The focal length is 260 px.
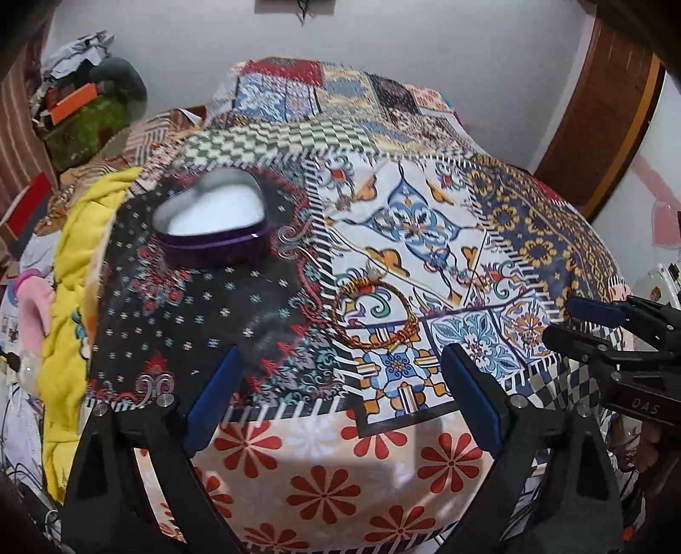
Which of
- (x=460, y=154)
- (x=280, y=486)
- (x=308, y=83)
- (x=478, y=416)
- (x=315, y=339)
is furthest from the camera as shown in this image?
(x=308, y=83)

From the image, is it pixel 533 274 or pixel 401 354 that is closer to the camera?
pixel 401 354

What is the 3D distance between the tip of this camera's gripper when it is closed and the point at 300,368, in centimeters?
3.3

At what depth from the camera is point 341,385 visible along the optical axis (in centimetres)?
14.1

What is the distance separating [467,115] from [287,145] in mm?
1785

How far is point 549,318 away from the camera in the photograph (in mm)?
184

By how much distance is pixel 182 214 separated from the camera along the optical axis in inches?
7.34

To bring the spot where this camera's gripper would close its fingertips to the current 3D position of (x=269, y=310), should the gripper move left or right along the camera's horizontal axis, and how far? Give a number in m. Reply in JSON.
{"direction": "left", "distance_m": 0.047}

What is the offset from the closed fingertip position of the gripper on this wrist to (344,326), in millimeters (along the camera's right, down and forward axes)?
(3, -1, 40)

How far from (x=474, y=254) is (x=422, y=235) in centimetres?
5.8

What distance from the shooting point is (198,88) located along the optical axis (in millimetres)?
1060

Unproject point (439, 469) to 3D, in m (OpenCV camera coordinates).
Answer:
(0.056, 0.111, 0.111)

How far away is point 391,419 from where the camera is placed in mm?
132

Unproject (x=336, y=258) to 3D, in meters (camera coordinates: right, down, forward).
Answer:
(-0.004, -0.013, 0.207)

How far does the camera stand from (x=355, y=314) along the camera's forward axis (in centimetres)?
17.9

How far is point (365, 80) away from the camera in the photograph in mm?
637

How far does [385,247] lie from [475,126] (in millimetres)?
1910

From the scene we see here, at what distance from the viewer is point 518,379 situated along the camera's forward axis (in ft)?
0.49

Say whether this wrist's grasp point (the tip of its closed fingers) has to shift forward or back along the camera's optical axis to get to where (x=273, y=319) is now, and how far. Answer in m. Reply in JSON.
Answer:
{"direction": "forward", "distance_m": 0.031}

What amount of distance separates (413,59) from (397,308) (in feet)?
5.35

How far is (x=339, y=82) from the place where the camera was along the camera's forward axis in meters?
0.62

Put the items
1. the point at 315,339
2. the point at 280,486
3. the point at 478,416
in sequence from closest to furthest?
the point at 478,416, the point at 280,486, the point at 315,339

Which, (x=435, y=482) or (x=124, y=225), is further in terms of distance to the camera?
(x=124, y=225)

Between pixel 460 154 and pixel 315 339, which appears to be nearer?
pixel 315 339

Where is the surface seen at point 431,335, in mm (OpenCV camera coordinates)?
(65, 43, 178)

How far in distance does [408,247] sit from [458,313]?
74 millimetres

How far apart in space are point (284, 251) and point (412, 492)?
0.19 metres
